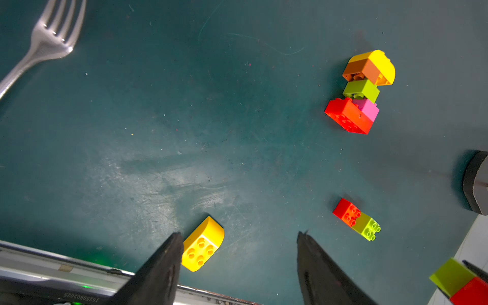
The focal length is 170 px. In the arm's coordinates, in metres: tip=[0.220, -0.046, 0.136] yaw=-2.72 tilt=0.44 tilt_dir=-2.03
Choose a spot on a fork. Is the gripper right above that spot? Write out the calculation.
Fork: at (51, 43)
Spot straight below the gripper: (207, 171)
Error right in the image ≈ -0.128 m
Error up in the image ≈ 0.123 m
Image right, in the arm's axes = (cos(yaw), sin(yaw)) = (cos(-2.72), sin(-2.72)) = (-0.912, -0.409)
Image up, in the arm's axes = (-sin(yaw), cos(yaw)) = (0.409, -0.912)
Move = error right * image right + error up * image up = -0.128 * (-0.912, -0.409) + 0.123 * (0.409, -0.912) = (0.167, -0.060) m
New position = tip + move = (0.220, -0.046) + (0.167, -0.060) = (0.387, -0.106) m
Length of the move = sqrt(0.167^2 + (-0.060)^2) = 0.177 m
Lined up (within 0.02 m)? 0.177 >= 0.02, so no
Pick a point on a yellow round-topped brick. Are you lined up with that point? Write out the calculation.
Yellow round-topped brick: at (204, 240)
Spot straight below the gripper: (207, 171)
Error right in the image ≈ -0.010 m
Error up in the image ≈ -0.074 m
Image right, in the arm's axes = (cos(yaw), sin(yaw)) = (cos(-2.72), sin(-2.72)) = (-0.912, -0.409)
Image up, in the arm's axes = (-sin(yaw), cos(yaw)) = (0.409, -0.912)
Move = error right * image right + error up * image up = -0.010 * (-0.912, -0.409) + (-0.074) * (0.409, -0.912) = (-0.021, 0.072) m
New position = tip + move = (0.220, -0.046) + (-0.021, 0.072) = (0.199, 0.026) m
Length of the move = sqrt((-0.021)^2 + 0.072^2) = 0.075 m
Lined up (within 0.02 m)? 0.075 >= 0.02, so no
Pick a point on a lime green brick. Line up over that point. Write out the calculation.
Lime green brick: at (360, 89)
Spot straight below the gripper: (207, 171)
Error right in the image ≈ 0.202 m
Error up in the image ≈ 0.094 m
Image right, in the arm's axes = (cos(yaw), sin(yaw)) = (cos(-2.72), sin(-2.72)) = (-0.912, -0.409)
Image up, in the arm's axes = (-sin(yaw), cos(yaw)) = (0.409, -0.912)
Move = error right * image right + error up * image up = 0.202 * (-0.912, -0.409) + 0.094 * (0.409, -0.912) = (-0.146, -0.168) m
New position = tip + move = (0.220, -0.046) + (-0.146, -0.168) = (0.074, -0.214) m
Length of the move = sqrt((-0.146)^2 + (-0.168)^2) = 0.223 m
Lined up before the move (within 0.02 m)? 0.223 >= 0.02, so no
